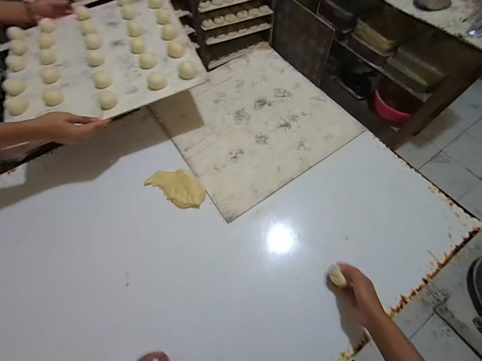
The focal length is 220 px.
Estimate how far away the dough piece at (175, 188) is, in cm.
66.6
